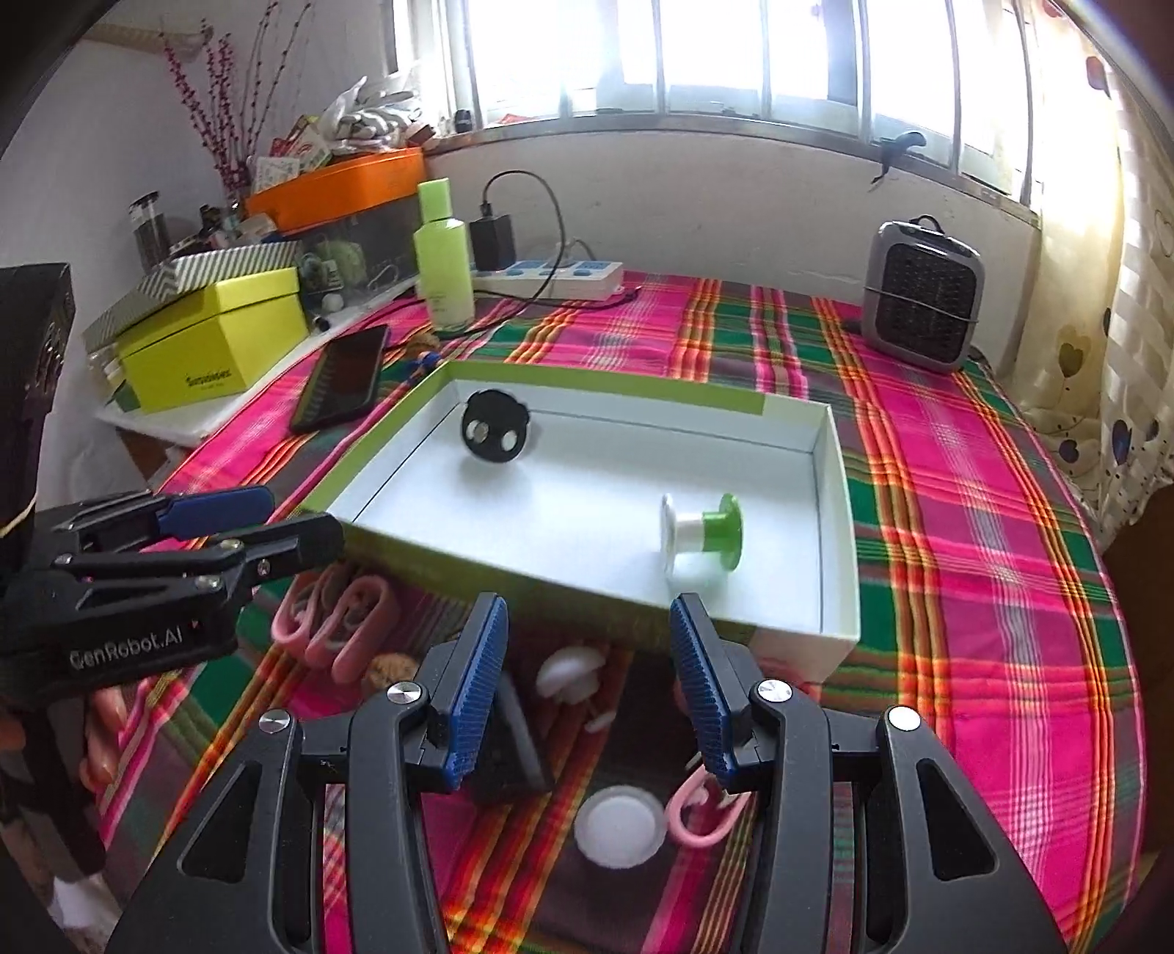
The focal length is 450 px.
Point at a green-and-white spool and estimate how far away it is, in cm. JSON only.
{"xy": [711, 531], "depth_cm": 18.1}
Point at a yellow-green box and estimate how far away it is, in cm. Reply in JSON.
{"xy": [213, 343], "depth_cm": 34.5}
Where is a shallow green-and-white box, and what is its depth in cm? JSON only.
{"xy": [556, 528], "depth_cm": 21.6}
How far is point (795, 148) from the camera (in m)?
0.406
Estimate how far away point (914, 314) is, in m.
0.304
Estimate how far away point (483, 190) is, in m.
0.561
